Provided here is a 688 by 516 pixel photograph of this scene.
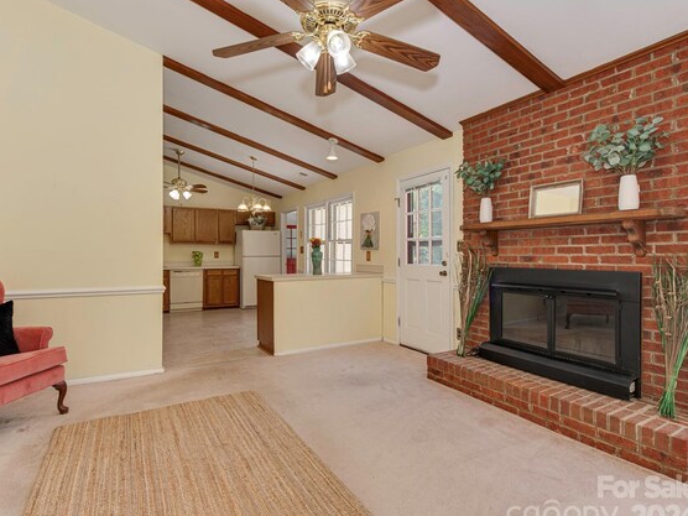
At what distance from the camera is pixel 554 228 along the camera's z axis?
10.2 ft

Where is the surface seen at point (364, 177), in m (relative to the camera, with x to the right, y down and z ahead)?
(0.29, -1.19, 5.53)

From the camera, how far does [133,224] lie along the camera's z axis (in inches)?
142

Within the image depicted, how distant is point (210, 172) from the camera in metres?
7.58

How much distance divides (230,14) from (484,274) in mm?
3051

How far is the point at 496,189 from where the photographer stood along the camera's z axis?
3.58 m

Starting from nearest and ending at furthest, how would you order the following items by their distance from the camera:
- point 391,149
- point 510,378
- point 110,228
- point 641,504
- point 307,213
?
point 641,504
point 510,378
point 110,228
point 391,149
point 307,213

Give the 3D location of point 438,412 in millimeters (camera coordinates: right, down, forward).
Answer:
(694, 1142, 2840)

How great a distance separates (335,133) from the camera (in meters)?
4.62

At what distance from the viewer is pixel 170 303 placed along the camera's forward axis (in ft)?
23.9

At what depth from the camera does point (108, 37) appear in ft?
11.3

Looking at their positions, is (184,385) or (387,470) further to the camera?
(184,385)

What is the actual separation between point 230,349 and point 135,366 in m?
1.17

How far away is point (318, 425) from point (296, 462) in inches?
19.7

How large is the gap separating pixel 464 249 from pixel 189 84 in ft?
11.3

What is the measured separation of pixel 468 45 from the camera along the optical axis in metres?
2.78

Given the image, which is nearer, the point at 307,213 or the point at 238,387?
the point at 238,387

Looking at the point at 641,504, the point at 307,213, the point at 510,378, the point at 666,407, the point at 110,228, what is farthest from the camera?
the point at 307,213

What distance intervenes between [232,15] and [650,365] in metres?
3.84

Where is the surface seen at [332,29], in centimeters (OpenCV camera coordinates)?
(-6, -112, 183)

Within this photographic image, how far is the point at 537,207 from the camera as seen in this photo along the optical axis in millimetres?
3172

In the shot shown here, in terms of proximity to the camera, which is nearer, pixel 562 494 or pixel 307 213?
pixel 562 494

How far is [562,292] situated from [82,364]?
4.16m
